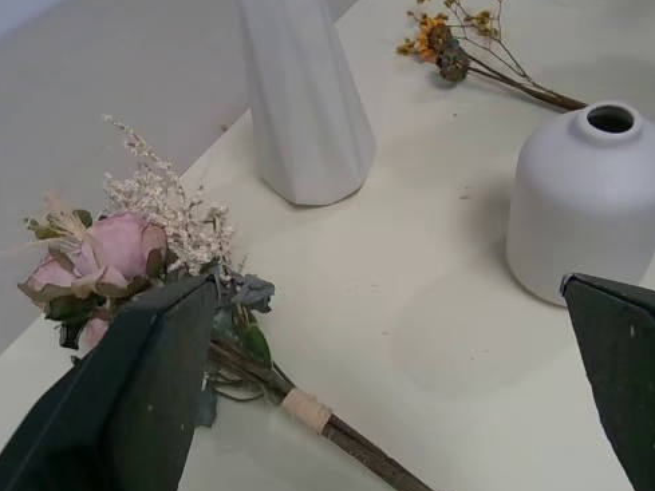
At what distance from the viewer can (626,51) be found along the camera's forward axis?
0.408m

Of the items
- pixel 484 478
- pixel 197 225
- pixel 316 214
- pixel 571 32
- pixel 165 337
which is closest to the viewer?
pixel 165 337

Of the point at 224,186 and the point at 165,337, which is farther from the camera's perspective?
the point at 224,186

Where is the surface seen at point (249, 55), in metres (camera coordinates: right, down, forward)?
(-0.043, -0.106, 0.294)

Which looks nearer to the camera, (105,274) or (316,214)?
(105,274)

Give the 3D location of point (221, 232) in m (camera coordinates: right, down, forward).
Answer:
(-0.059, -0.007, 0.293)

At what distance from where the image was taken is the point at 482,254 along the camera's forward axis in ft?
1.011

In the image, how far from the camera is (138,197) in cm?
29.3

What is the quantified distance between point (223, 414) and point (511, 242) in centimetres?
17.5

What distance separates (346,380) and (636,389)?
204mm

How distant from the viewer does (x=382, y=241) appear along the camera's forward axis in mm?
331

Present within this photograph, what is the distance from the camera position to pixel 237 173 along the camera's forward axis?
397 millimetres

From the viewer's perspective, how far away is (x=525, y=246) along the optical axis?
0.839ft

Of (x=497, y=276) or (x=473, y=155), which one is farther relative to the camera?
(x=473, y=155)

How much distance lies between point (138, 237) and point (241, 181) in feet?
0.470

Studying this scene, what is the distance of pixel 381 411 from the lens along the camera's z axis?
0.847 ft

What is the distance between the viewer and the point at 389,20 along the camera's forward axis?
19.62 inches

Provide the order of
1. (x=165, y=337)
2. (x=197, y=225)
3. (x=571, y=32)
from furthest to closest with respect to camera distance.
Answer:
(x=571, y=32) > (x=197, y=225) > (x=165, y=337)

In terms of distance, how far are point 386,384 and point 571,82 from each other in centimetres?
28.2

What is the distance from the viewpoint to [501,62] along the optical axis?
1.398 feet

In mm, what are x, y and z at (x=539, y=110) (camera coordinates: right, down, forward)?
(155, -99, 381)

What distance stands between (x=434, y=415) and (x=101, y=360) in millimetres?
211

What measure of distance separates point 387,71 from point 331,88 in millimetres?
156
